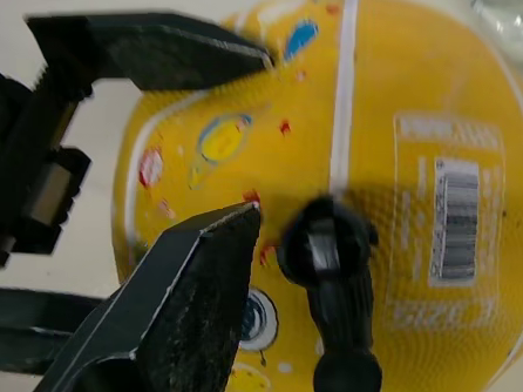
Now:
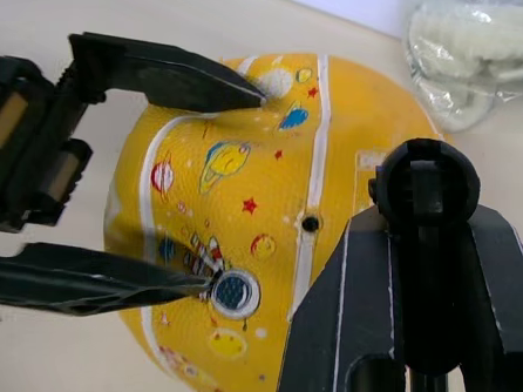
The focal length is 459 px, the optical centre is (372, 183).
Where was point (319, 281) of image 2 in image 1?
on the gripper
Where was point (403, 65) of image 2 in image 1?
out of view
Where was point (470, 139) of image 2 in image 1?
out of view
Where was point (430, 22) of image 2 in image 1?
out of view
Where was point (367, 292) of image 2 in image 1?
on the gripper
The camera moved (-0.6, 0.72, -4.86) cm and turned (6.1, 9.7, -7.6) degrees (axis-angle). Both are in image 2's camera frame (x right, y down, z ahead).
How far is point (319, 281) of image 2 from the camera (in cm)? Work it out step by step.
Same point in image 1: it moves with the camera, so can't triangulate
Estimated depth ≈ 7.0 cm
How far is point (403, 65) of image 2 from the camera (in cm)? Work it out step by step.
Same point in image 1: out of view, so can't triangulate
Estimated depth ≈ 45.3 cm
